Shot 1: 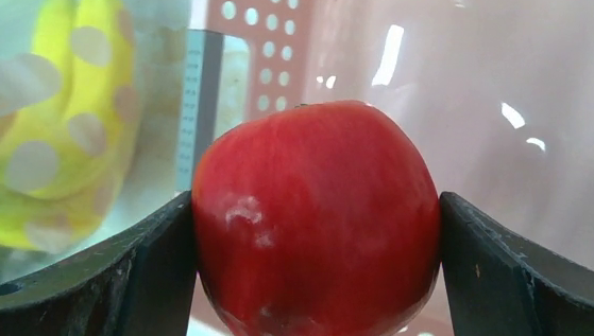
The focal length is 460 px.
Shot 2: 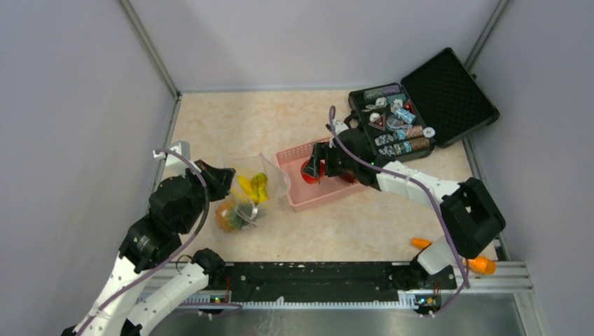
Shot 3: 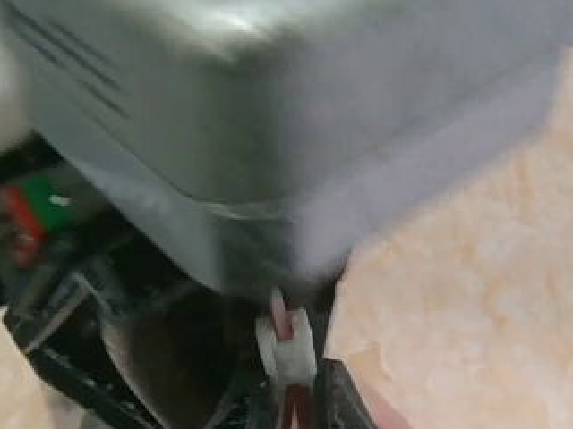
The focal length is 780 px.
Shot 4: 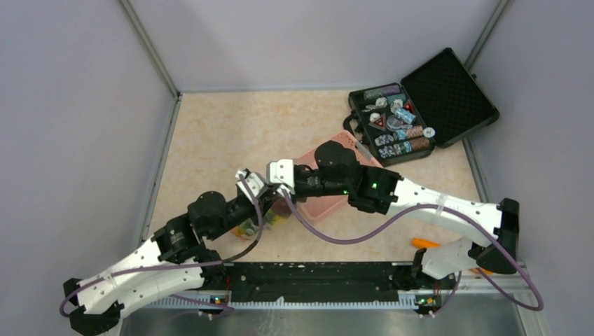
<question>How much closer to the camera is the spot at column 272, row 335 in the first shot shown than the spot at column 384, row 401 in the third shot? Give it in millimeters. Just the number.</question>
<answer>367</answer>
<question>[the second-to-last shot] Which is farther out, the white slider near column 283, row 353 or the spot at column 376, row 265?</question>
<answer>spot at column 376, row 265</answer>
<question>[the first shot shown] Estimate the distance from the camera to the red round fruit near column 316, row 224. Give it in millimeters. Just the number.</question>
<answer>110</answer>
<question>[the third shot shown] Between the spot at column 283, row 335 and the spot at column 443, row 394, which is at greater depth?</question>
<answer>spot at column 443, row 394</answer>
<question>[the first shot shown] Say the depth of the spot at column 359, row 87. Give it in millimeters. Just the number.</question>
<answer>263</answer>
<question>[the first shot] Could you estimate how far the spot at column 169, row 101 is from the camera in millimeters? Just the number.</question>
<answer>355</answer>
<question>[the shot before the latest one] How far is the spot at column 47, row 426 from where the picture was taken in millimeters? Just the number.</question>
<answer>419</answer>
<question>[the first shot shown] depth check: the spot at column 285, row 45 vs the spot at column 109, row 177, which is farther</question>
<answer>spot at column 109, row 177</answer>
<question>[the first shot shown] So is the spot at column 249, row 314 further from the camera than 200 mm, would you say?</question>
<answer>no</answer>
